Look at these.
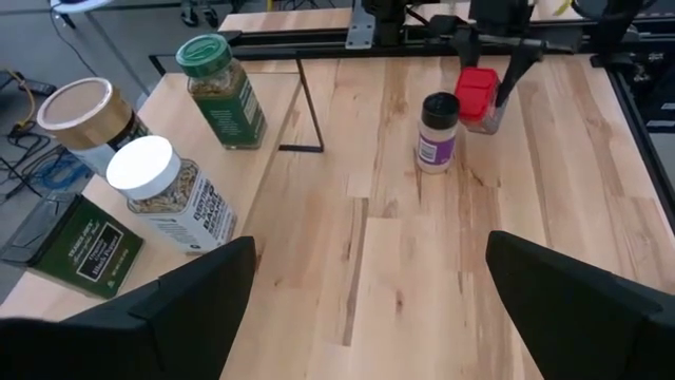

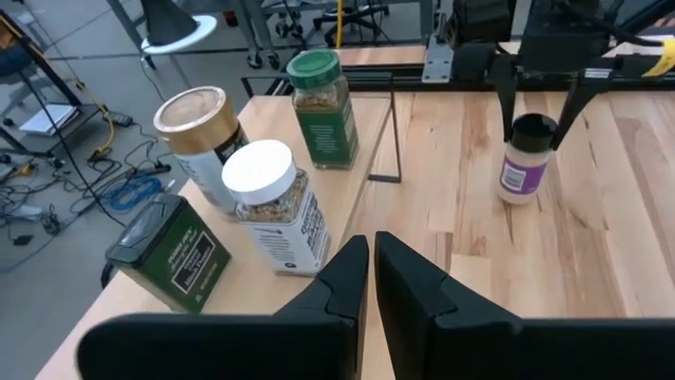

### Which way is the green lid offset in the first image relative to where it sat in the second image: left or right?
left

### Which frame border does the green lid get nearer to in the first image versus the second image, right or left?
left

